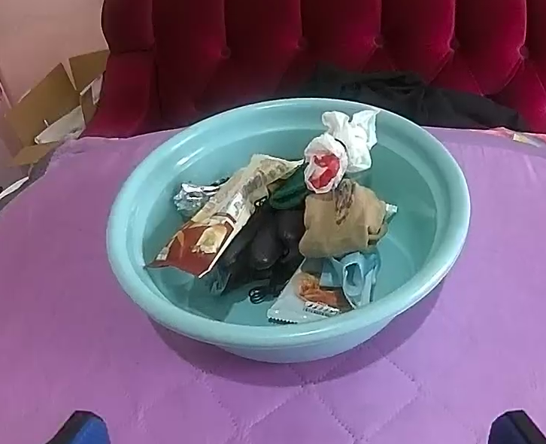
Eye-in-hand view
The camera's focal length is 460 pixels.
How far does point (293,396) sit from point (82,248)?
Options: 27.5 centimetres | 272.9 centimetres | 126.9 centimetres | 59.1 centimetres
27.5 centimetres
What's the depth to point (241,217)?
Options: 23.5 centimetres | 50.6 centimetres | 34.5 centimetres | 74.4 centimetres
34.5 centimetres
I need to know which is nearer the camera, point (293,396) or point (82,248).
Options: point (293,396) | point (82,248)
point (293,396)
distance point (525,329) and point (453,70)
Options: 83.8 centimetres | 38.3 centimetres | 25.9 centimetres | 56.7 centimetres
83.8 centimetres
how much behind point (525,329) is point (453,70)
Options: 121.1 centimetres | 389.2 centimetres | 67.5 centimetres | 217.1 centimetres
67.5 centimetres
